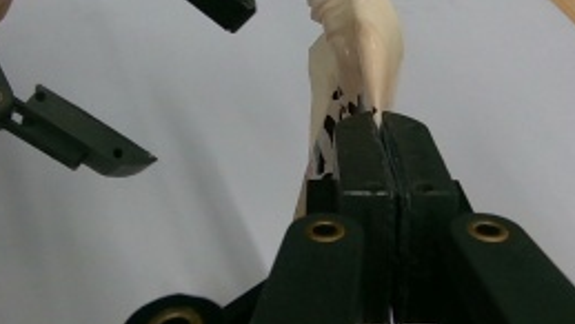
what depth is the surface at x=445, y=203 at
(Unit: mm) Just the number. 76
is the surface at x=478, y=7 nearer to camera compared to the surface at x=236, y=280 No.
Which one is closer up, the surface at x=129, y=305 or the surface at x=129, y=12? surface at x=129, y=305
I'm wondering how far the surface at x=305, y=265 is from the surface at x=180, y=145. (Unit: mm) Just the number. 267
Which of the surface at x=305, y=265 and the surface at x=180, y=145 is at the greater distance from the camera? surface at x=180, y=145
